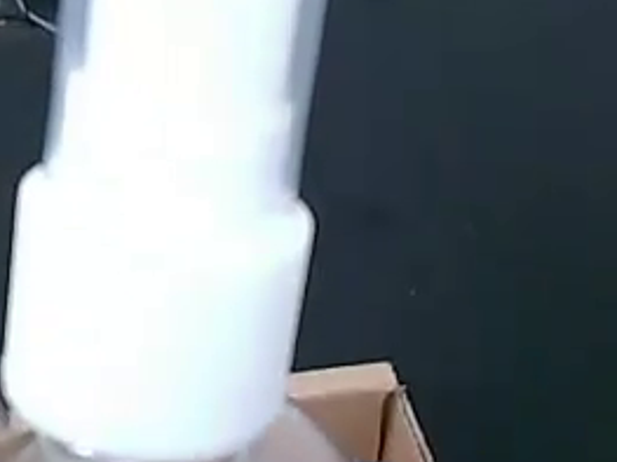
how far away is pixel <456, 336> from the camera in this shot
In cm, please. Format: JSON Answer: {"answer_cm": 24.1}
Distance of pixel <381, 99> from the lens in cm? Format: JSON Answer: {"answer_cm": 29.5}
how about pixel <611, 378>, is it farther than 10 centimetres from the camera
Format: JSON Answer: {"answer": true}
